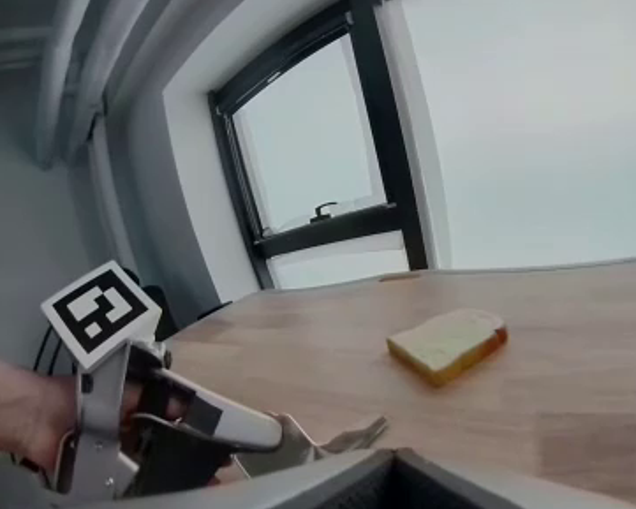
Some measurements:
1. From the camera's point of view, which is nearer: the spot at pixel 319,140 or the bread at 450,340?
The bread at 450,340, it seems.
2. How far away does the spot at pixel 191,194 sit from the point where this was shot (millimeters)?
That's 1300 mm.
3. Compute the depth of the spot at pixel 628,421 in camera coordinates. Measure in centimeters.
Roughly 8.4 cm.
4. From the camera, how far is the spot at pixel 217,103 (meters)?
Its depth is about 1.416 m.
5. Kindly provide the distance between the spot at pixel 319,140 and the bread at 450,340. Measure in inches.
Roughly 43.2 in in a straight line.
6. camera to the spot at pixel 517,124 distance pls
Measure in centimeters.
About 69.2 cm from the camera.
